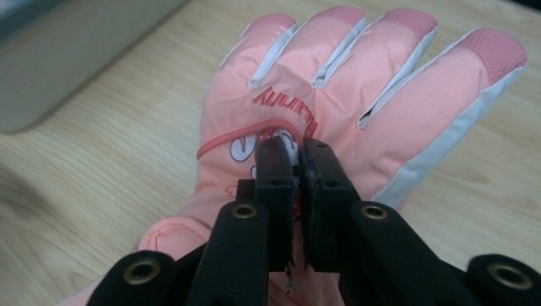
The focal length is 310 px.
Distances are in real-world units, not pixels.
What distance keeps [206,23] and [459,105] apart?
27.1 centimetres

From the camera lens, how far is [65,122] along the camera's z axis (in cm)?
24.3

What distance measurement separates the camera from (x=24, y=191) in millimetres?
214

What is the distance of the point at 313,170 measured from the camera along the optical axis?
85mm

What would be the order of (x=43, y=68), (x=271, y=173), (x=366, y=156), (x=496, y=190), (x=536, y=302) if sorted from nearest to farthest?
(x=536, y=302)
(x=271, y=173)
(x=366, y=156)
(x=43, y=68)
(x=496, y=190)

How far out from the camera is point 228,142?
133 millimetres

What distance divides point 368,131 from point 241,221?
0.068 meters

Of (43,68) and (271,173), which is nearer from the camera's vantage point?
(271,173)

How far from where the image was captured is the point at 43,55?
0.212 m

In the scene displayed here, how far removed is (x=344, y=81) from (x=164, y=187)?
6.14 inches

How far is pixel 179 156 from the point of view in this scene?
0.236 m

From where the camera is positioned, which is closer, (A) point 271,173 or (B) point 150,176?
(A) point 271,173

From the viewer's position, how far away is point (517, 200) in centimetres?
23.9

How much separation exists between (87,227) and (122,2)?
180mm

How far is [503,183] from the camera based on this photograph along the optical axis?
0.245 m

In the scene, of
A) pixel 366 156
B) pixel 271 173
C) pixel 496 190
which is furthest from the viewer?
pixel 496 190

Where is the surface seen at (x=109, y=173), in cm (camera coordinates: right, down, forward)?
(-12.0, 1.5, 22.5)

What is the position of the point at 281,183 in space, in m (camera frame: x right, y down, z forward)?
(0.003, 0.008, 0.080)

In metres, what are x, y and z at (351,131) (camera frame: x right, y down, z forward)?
(0.032, -0.009, 0.122)

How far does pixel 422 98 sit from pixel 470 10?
0.332 m

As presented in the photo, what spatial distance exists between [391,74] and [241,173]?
7.1 centimetres

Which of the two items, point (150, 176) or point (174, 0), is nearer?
point (150, 176)

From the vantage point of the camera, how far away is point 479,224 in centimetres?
22.7
